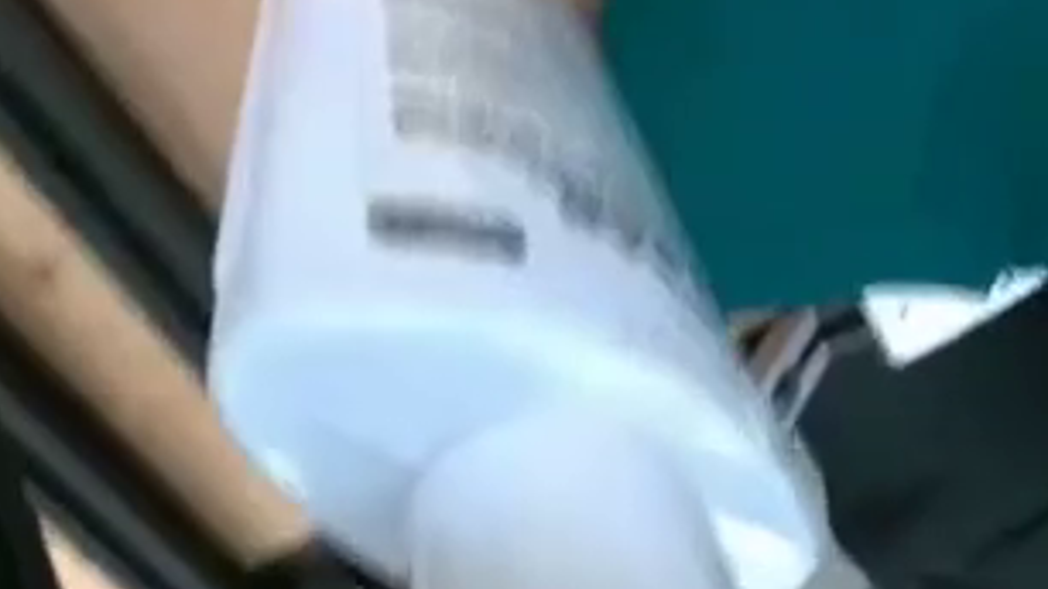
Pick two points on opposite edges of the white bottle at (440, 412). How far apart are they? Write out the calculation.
Real size ≈ 5.5 cm
Endpoints: (290, 489), (693, 284)
Apparent size = √((693 − 290)² + (489 − 284)²) = 452 px
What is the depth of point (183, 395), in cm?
28.6
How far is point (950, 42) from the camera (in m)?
0.233
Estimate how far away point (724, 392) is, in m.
0.129
